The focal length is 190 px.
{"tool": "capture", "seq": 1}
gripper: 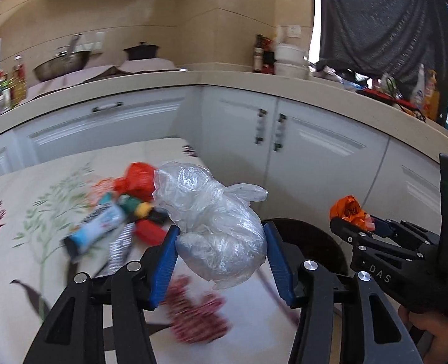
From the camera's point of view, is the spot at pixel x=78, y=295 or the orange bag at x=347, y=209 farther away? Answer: orange bag at x=347, y=209
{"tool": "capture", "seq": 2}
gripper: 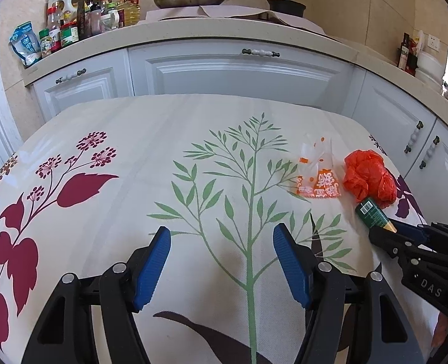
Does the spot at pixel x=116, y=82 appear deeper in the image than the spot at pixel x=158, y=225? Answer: Yes
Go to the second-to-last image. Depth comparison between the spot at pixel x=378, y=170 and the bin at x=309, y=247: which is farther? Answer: bin at x=309, y=247
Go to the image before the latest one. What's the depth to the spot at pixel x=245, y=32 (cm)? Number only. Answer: 82.0
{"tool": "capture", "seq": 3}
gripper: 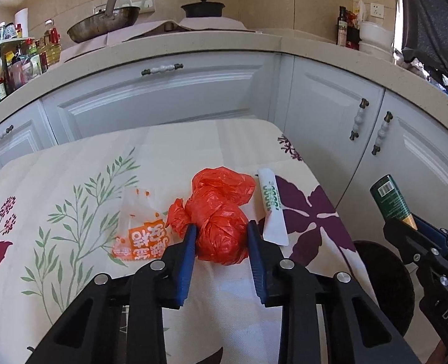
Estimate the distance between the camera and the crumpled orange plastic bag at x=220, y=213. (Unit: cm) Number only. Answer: 11.6
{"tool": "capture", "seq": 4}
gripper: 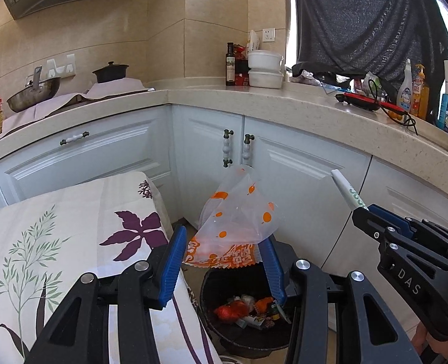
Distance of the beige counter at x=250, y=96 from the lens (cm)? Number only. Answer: 42.9
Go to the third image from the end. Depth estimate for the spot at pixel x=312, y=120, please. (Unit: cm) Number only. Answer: 31.6
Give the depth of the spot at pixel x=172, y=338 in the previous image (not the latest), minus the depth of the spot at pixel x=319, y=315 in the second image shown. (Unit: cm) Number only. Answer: 4.9
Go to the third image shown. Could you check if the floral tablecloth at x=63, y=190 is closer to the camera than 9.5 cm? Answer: No
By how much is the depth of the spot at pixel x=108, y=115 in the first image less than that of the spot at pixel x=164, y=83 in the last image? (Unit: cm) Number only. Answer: 35.4
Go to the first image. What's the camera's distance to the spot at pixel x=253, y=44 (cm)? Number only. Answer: 89.4
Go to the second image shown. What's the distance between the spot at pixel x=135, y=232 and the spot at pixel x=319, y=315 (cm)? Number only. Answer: 14.5
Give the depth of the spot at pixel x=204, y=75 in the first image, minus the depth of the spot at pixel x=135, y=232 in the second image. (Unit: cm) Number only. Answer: 57.1
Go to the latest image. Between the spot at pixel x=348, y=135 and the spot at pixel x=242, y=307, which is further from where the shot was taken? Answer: spot at pixel x=242, y=307
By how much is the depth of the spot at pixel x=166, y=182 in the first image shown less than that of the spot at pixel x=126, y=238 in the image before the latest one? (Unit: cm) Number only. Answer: 2.2
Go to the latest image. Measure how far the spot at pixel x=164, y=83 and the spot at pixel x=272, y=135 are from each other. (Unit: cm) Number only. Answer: 78.9
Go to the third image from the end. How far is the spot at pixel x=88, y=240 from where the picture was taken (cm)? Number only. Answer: 13.4
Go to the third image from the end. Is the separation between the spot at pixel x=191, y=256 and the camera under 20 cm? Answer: Yes
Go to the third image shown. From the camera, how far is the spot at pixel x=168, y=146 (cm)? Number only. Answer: 27.8
